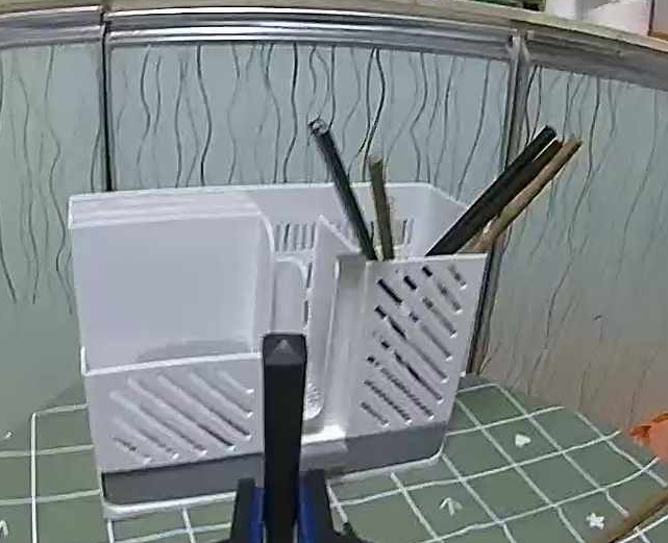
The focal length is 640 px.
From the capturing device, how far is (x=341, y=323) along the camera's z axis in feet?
1.22

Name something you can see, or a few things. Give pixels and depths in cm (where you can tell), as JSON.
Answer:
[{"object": "white utensil holder", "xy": [179, 404], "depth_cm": 34.6}, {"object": "black chopstick", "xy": [280, 447]}]

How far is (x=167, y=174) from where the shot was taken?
2.238 feet

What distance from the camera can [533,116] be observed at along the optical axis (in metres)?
0.70

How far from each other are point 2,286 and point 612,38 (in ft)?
2.57

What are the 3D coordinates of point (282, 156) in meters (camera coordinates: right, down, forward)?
(-0.054, -0.126, 0.695)

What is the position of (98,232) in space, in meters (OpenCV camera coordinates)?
(-0.121, -0.022, 0.316)

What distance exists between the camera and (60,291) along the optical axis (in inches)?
28.06

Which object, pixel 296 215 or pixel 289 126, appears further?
pixel 289 126

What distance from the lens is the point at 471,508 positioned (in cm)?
40.3

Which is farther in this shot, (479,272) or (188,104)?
(188,104)

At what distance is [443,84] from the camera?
687mm

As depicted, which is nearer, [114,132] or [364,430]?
[364,430]

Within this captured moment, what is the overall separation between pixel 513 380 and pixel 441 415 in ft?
1.46

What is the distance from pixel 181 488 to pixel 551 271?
0.57 metres

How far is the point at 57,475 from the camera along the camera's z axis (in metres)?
0.39

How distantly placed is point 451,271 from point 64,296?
51.6cm

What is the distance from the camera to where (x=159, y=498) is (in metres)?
0.37
